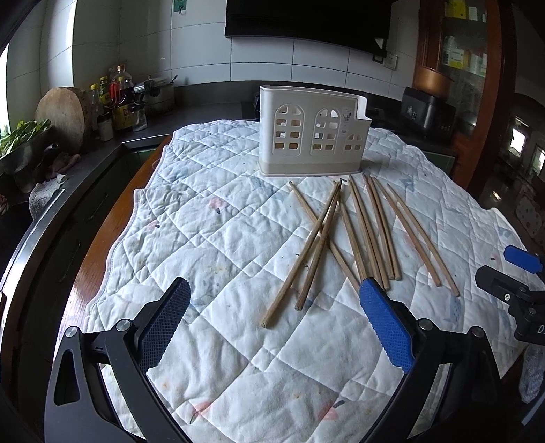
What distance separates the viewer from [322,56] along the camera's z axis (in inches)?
35.84

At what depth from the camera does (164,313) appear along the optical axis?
0.259ft

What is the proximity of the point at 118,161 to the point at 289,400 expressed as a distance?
782 mm

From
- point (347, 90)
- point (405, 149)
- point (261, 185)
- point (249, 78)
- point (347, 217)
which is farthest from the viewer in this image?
point (347, 90)

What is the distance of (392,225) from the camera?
272 mm

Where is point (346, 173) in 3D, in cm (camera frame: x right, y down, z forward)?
(13.7, -8.8, 37.5)

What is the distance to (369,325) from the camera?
165 mm

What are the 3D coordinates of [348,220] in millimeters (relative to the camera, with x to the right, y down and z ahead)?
(97, -1, 263)

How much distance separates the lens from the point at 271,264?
21.8 cm

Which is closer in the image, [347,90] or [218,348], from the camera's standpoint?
[218,348]

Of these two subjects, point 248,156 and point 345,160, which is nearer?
point 345,160

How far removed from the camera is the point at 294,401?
11.6 centimetres

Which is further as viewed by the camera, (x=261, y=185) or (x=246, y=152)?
(x=246, y=152)

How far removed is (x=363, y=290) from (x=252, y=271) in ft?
0.408

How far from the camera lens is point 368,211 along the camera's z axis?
292mm

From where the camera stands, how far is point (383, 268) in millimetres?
208

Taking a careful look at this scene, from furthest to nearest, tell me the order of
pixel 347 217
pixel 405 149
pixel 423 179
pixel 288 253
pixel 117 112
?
pixel 117 112 → pixel 405 149 → pixel 423 179 → pixel 347 217 → pixel 288 253

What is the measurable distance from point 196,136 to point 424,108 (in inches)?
41.03

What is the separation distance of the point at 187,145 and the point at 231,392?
1.521 feet

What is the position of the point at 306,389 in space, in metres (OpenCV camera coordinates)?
(0.025, 0.126, 0.124)

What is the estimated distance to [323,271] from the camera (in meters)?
0.210

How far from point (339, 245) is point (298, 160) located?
16.6 cm

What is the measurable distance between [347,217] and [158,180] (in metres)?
0.314
